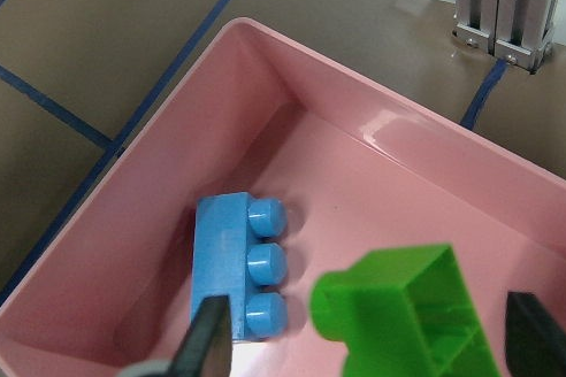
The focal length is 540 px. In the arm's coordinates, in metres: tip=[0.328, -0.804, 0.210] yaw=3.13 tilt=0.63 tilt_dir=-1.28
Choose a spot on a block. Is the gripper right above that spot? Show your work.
Block: pixel (236, 259)
Going straight down, the gripper lands at: (419, 359)
Gap right in the picture ~ -0.111 m
Gap up in the picture ~ 0.061 m
Picture right, in the arm's axes = (cos(yaw), sin(yaw)) = (cos(3.13), sin(3.13)) = (-1.000, 0.012)
Picture up, in the arm's axes = (-sin(yaw), cos(yaw)) = (-0.012, -1.000)
Move = gap right * picture right + gap up * picture up = -0.111 * (-1.000, 0.012) + 0.061 * (-0.012, -1.000) = (0.110, -0.062) m
Target = tip + move = (0.328, -0.804) + (0.110, -0.062) = (0.438, -0.866) m
Length of the move = sqrt(0.110**2 + (-0.062)**2) = 0.126 m
Lined up (within 0.02 m)? 0.126 >= 0.02, so no
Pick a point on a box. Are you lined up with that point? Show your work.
Box: pixel (368, 171)
Going straight down, the gripper lands at: (419, 359)
Gap right in the picture ~ -0.024 m
Gap up in the picture ~ 0.125 m
Picture right, in the arm's axes = (cos(yaw), sin(yaw)) = (cos(3.13), sin(3.13)) = (-1.000, 0.012)
Picture up, in the arm's axes = (-sin(yaw), cos(yaw)) = (-0.012, -1.000)
Move = gap right * picture right + gap up * picture up = -0.024 * (-1.000, 0.012) + 0.125 * (-0.012, -1.000) = (0.022, -0.125) m
Target = tip + move = (0.328, -0.804) + (0.022, -0.125) = (0.350, -0.929) m
Length of the move = sqrt(0.022**2 + (-0.125)**2) = 0.127 m
Lined up (within 0.02 m)? 0.127 >= 0.02, so no
